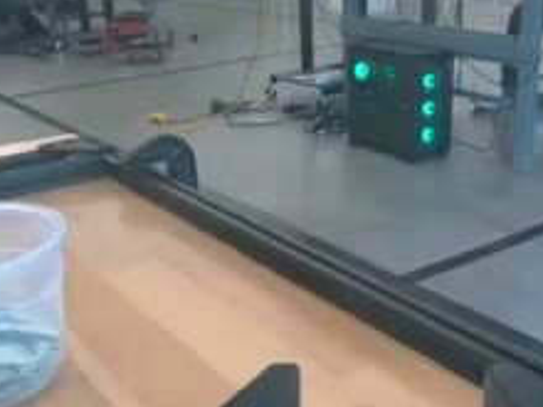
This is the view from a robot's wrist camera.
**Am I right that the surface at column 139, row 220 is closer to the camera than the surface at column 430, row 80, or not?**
Yes.

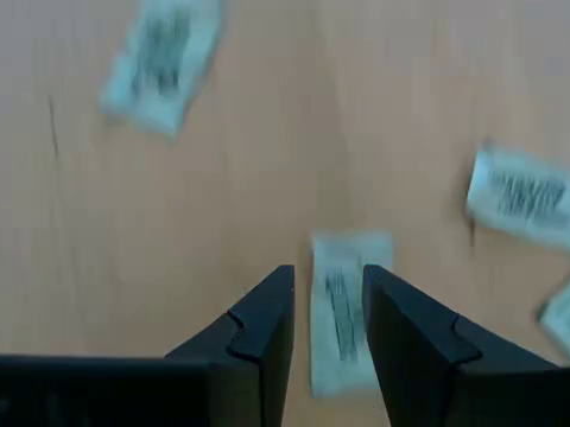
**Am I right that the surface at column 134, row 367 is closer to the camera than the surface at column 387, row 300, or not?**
Yes.

